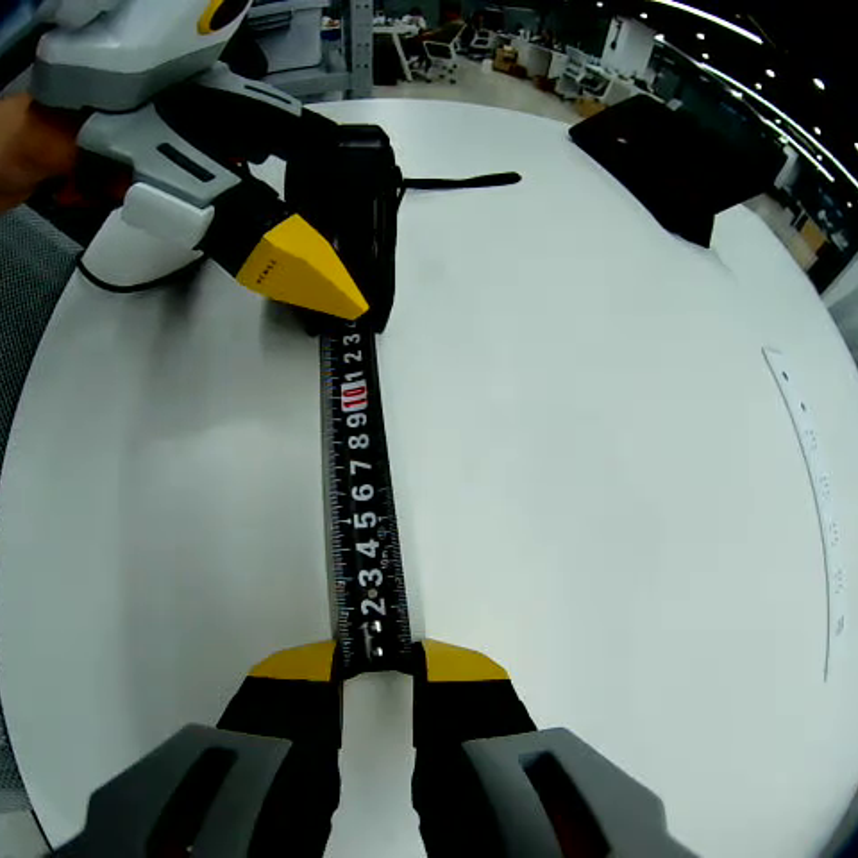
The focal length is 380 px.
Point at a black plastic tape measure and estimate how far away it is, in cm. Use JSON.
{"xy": [372, 624], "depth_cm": 11.0}
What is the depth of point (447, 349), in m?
0.170
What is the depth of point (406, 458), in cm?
15.2
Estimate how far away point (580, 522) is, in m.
0.142
